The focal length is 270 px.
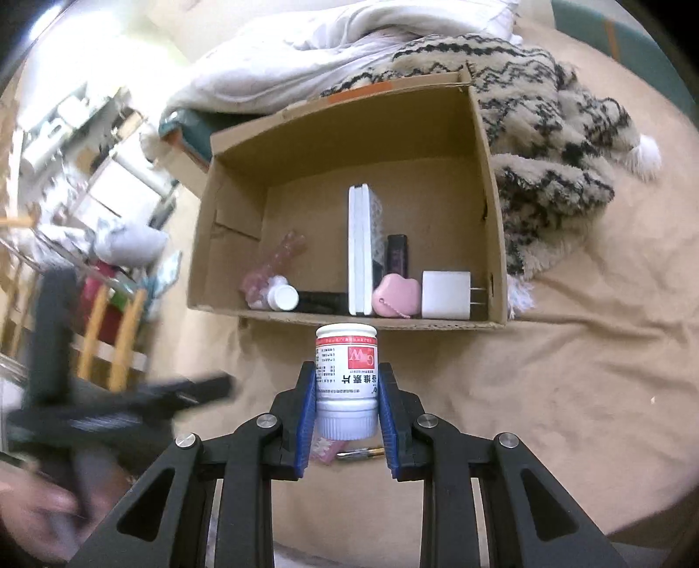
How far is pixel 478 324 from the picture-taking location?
0.138 meters

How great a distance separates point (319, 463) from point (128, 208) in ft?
9.273

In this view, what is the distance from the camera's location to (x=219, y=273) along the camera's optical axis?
0.935 ft

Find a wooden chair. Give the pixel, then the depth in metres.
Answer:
[126, 342], 1.085 metres

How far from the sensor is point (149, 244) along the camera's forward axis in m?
1.551

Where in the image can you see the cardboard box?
(492, 206)

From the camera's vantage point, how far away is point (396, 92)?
164mm

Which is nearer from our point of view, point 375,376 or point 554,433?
point 375,376

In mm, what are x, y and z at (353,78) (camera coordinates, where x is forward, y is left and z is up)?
(346, -9, 390)

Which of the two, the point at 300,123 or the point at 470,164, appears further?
the point at 470,164

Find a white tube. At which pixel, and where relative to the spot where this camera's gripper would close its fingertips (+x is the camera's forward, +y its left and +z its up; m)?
(283, 298), offset (0.126, 0.063, 0.041)

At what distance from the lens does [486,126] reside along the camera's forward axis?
0.781ft

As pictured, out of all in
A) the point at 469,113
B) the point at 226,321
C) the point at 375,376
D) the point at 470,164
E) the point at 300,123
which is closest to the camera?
the point at 375,376

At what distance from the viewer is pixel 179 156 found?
2.280ft

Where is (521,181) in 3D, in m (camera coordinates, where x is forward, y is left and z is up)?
(0.181, -0.151, 0.105)

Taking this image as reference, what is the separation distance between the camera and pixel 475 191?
23.1cm

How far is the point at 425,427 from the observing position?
0.074 m

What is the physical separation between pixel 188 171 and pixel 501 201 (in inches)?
40.04

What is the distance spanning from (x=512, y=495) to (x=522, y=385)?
0.174 metres

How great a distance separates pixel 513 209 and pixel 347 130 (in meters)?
0.175

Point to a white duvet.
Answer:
(332, 57)

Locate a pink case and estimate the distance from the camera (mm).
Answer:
[396, 295], 227 mm

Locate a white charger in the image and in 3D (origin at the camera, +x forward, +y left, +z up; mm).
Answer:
(446, 295), at (216, -83, 7)
